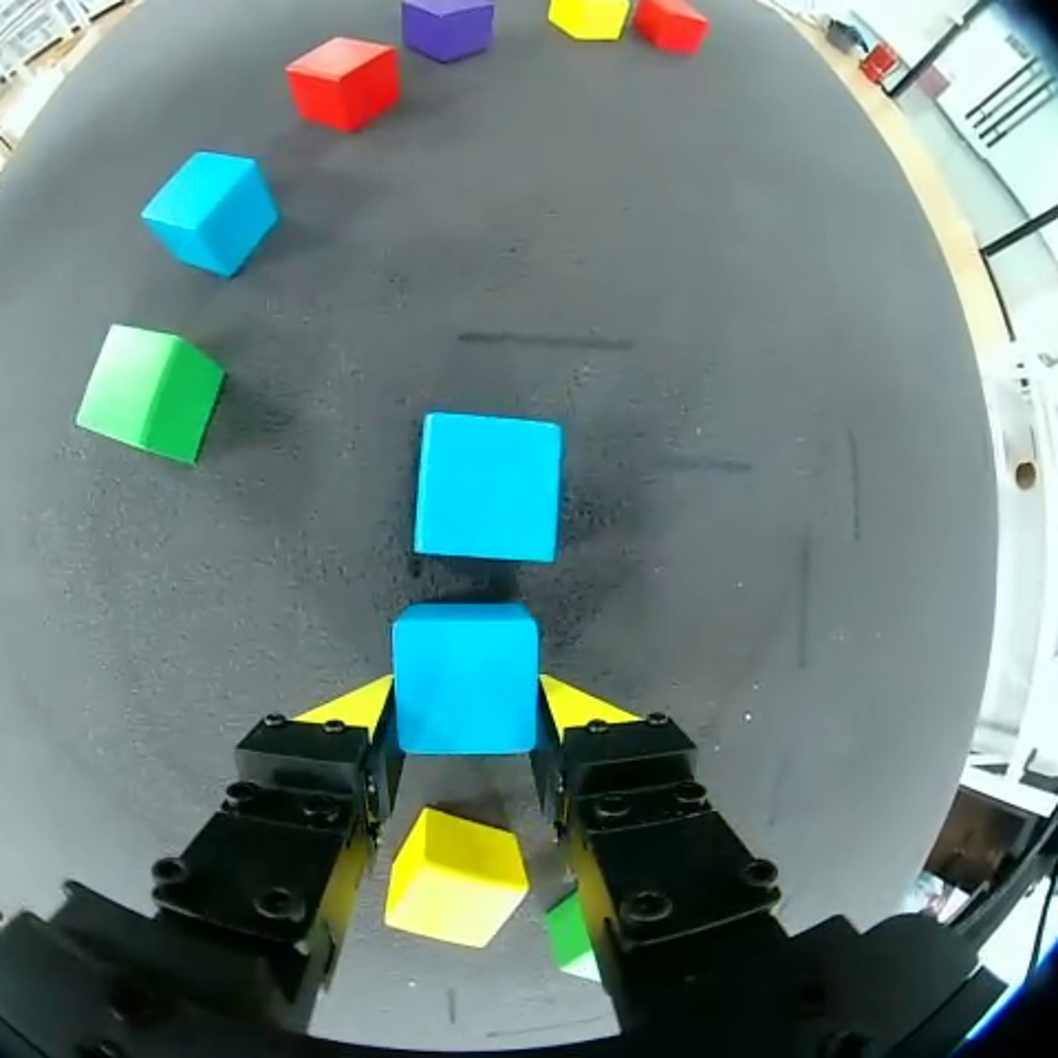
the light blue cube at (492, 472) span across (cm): 2.9
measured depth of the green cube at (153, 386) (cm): 9.2
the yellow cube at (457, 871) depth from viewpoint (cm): 9.1
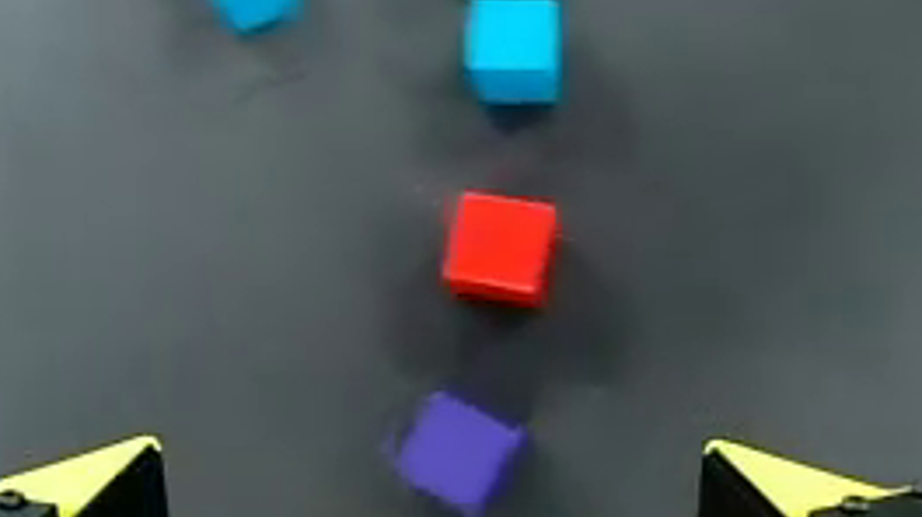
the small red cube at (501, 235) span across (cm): 3.4
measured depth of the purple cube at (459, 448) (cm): 21.7
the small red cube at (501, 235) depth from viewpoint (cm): 23.9
